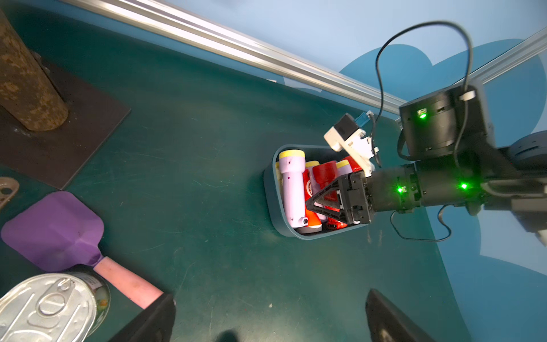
Input: Would the purple spatula at pixel (56, 228) have a bigger row number than the tin can at pixel (47, 307) in an image array where row 0 is the top?
Output: No.
Input: If a loop walks image rows from top to bottom, which of the purple spatula at pixel (56, 228) or the tin can at pixel (47, 307) does it hit first?
Output: The purple spatula.
Input: Would the tin can at pixel (47, 307) sit on the left once the photo is rotated through 180 degrees?
Output: No.
Input: Would shoving the tin can at pixel (47, 307) leftward bring it closer to the middle of the picture?
Output: No.
